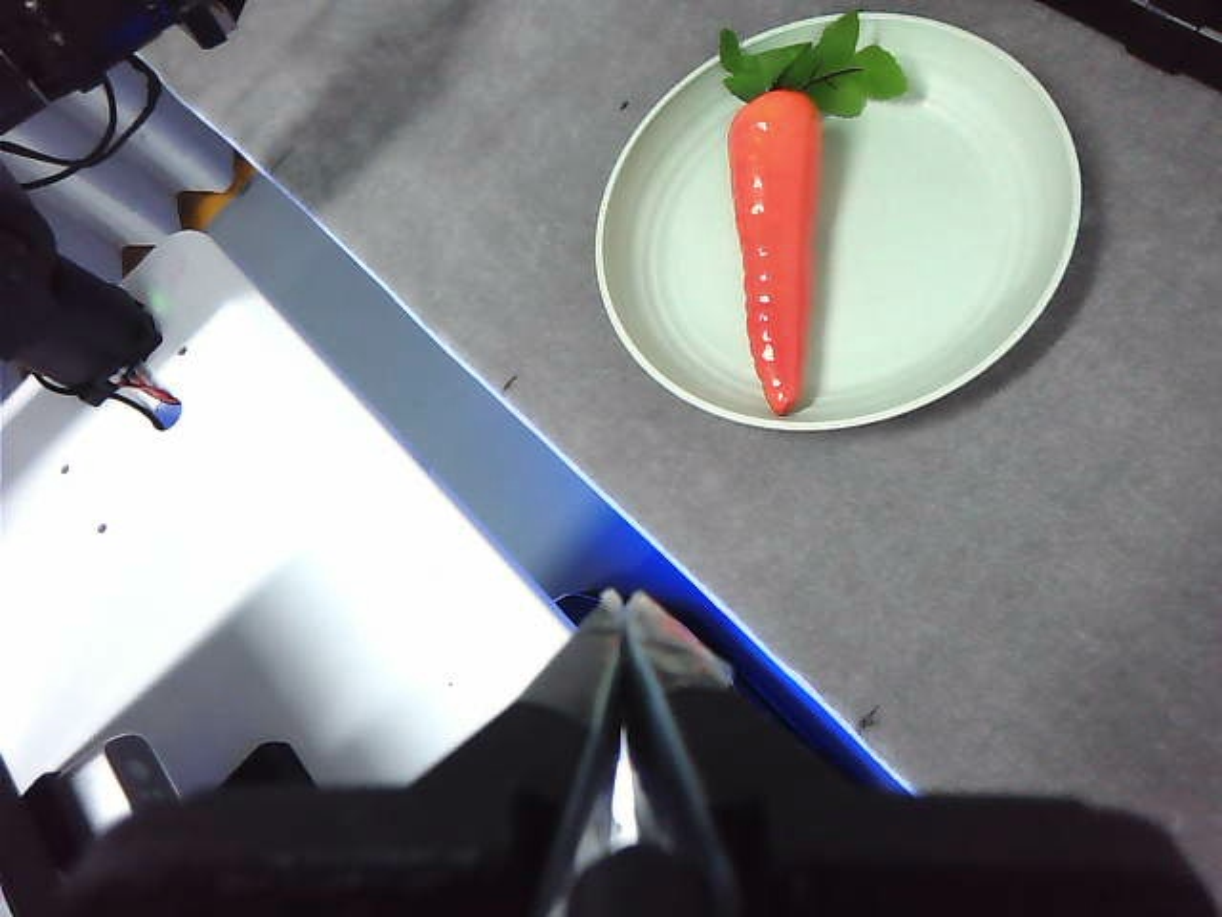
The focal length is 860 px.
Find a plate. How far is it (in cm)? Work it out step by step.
Location: (951, 182)
Endpoints: (604, 298), (1076, 155)
Size in the image = √((1076 - 604)² + (298 - 155)²) = 493 px
Actual size ≈ 19.5 cm
Distance from the camera = focal length × actual size / size in the image = 860 × 19.5 / 493 = 34.0 cm
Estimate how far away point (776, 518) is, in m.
0.35
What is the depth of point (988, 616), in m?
0.32
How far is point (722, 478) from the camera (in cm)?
36.3
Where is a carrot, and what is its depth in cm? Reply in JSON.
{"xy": [795, 85], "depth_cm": 38.2}
